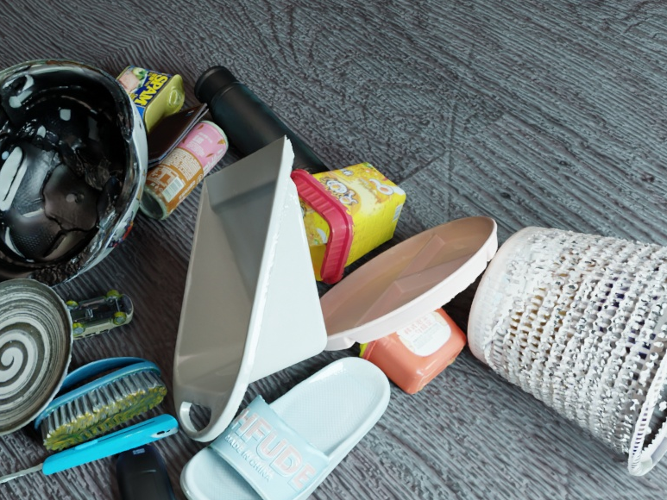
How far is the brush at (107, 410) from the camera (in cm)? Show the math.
Edge pixels: (35, 428), (157, 367)
Real span across the line of sight: about 14.6 cm
Span in the image = sqrt((157 - 35)^2 + (428 - 367)^2) = 136 px
Focal length: about 790 px
Distance from the camera = focal length * real span / span in the image = 790 * 14.6 / 136 = 84.8 cm
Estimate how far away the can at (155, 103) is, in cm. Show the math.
Edge pixels: (128, 66), (159, 121)
Real span across the line of sight: about 9.1 cm
Span in the image = sqrt((159 - 128)^2 + (121 - 66)^2) = 63 px
Distance from the camera = focal length * real span / span in the image = 790 * 9.1 / 63 = 114.1 cm
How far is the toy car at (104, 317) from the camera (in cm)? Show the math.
Edge pixels: (71, 319), (133, 305)
Real span across the line of sight: about 7.4 cm
Span in the image = sqrt((133 - 71)^2 + (319 - 305)^2) = 64 px
Distance from the camera = focal length * real span / span in the image = 790 * 7.4 / 64 = 91.3 cm
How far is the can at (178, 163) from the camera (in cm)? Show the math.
Edge pixels: (220, 128), (141, 211)
Real span across the line of sight: about 15.1 cm
Span in the image = sqrt((220 - 141)^2 + (211 - 128)^2) = 115 px
Distance from the camera = focal length * real span / span in the image = 790 * 15.1 / 115 = 103.7 cm
